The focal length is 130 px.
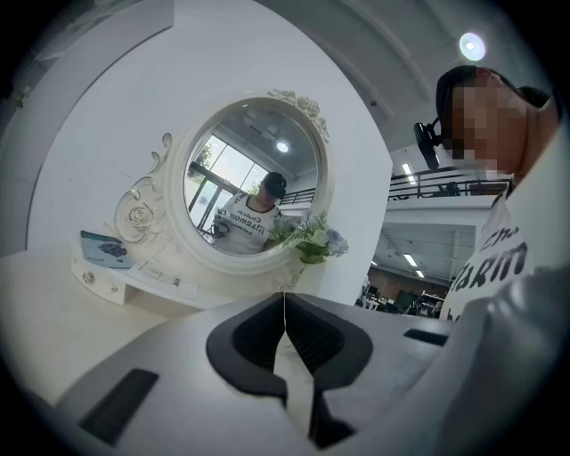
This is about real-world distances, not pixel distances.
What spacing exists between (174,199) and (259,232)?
10.40 inches

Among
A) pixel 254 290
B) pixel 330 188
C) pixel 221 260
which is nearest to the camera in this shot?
pixel 221 260

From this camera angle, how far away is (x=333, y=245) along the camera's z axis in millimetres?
363

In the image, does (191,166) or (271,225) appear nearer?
(191,166)

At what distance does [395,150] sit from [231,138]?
5186mm

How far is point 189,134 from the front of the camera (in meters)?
0.275

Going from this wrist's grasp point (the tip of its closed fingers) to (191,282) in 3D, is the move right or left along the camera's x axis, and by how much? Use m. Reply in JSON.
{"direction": "left", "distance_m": 0.238}

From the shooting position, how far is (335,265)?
58.6cm

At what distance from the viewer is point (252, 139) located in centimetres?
39.6

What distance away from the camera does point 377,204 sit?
740 mm

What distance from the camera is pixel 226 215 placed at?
1.259 ft

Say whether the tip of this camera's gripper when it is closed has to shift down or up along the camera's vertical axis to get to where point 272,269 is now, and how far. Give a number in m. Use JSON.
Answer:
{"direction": "down", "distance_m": 0.078}

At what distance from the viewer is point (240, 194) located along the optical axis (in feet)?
1.313

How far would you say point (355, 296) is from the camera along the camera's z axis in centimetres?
70.9

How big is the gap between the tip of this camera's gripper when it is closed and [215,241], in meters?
0.330

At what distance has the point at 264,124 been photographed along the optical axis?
401 mm

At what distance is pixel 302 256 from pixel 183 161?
433 mm

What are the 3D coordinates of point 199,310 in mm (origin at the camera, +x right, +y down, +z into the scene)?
(-179, 175, 234)

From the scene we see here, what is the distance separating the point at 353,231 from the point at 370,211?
0.211 metres

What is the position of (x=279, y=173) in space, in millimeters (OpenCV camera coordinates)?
(-14, -196, 455)

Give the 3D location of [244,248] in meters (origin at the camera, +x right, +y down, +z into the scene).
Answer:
(-0.121, 0.061, 0.408)

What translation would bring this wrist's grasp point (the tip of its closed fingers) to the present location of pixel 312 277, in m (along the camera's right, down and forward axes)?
(0.078, 0.093, 0.275)

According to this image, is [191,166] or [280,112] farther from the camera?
[280,112]

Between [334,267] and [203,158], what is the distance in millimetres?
655

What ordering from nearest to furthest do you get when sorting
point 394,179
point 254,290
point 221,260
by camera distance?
1. point 221,260
2. point 254,290
3. point 394,179

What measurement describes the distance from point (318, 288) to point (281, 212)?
0.904 feet

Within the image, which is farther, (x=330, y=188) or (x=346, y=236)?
(x=346, y=236)
